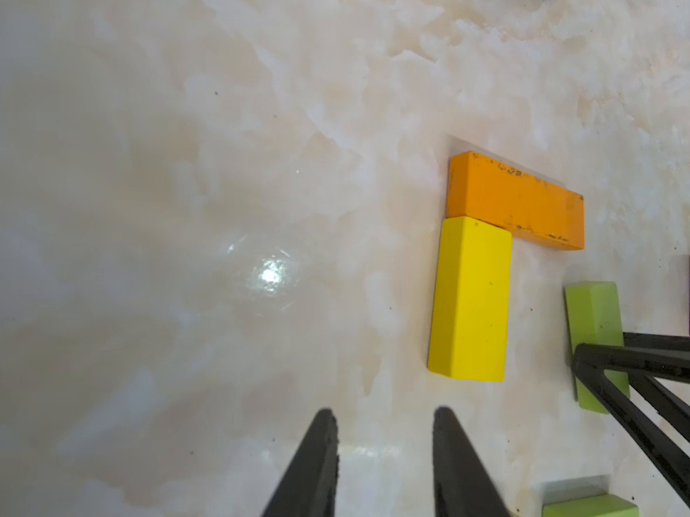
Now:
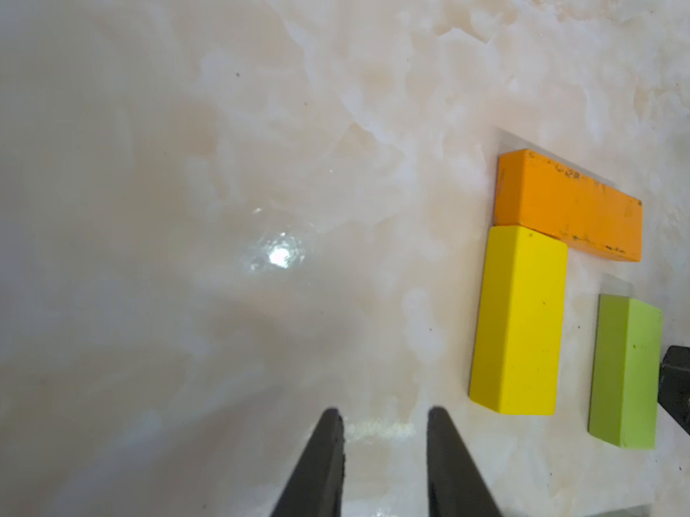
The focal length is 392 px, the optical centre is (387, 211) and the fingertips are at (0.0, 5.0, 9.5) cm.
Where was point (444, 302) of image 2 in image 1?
[402, 284]
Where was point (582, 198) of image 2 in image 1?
[525, 193]
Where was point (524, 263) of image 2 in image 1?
[471, 248]
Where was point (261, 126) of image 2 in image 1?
[237, 135]
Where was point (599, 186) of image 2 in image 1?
[541, 183]
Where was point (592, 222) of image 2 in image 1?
[535, 214]
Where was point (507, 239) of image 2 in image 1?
[455, 228]
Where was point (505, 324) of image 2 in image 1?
[455, 300]
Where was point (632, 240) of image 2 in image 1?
[575, 230]
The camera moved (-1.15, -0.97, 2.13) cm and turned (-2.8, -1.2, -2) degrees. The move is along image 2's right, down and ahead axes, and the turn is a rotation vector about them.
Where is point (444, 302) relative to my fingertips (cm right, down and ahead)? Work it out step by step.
Same point in image 1: (402, 284)
Lens distortion: small
Corrected for the turn = (402, 284) rotated by (2.8, 1.2, 2) degrees = (408, 265)
Shift in y = 265 − 302 = -37 px
Pixels from centre = 265 − 211 = 54 px
Depth = (focal length × move down − pixels from centre × move ahead) ÷ shift = (392 × (-0.97) − 54 × 2.13) ÷ (-37) = (-380.24 − 115.02) ÷ (-37) = -495.26 ÷ (-37) = 13.4 cm
Right of the camera ≈ 1.9 cm
Down from the camera ≈ 2.9 cm
Offset = (right, down, depth) − fingertips = (1.9, 2.9, 13.4) − (0.0, 5.0, 9.5) = (1.9, -2.1, 3.9) cm
Between the fingers? no
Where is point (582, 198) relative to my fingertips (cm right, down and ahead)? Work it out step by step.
Same point in image 1: (525, 193)
Lens distortion: small
Corrected for the turn = (525, 193) rotated by (2.8, 1.2, 2) degrees = (536, 179)
Shift in x = 536 − 582 = -46 px
Pixels from centre = 536 − 387 = 149 px
Depth = (focal length × move right − pixels from centre × move ahead) ÷ shift = (392 × (-1.15) − 149 × 2.13) ÷ (-46) = (-450.8 − 317.37) ÷ (-46) = -768.17 ÷ (-46) = 16.7 cm
Right of the camera = (x − centre x) × depth ÷ focal length = (582 − 387) × 16.7 ÷ 392 = 8.3 cm
Down from the camera = (y − centre y) × depth ÷ focal length = (198 − 211) × 16.7 ÷ 392 = -0.6 cm
Offset = (right, down, depth) − fingertips = (8.3, -0.6, 16.7) − (0.0, 5.0, 9.5) = (8.3, -5.6, 7.2) cm
Between the fingers? no
